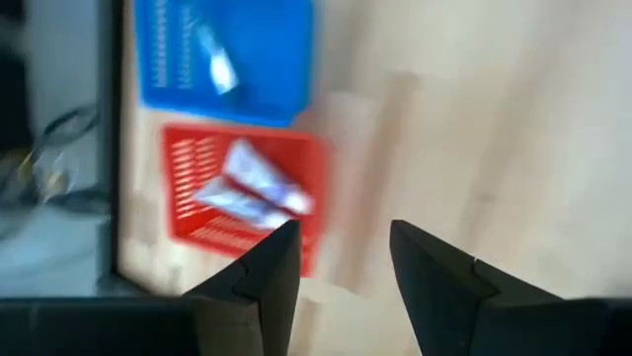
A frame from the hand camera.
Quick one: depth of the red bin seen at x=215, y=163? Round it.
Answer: 32 centimetres.
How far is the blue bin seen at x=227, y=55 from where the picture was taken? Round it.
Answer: 30 centimetres.
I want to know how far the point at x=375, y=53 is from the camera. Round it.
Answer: 25 centimetres.
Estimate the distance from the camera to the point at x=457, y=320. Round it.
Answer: 6 centimetres.
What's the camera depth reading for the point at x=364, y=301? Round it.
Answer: 30 centimetres.
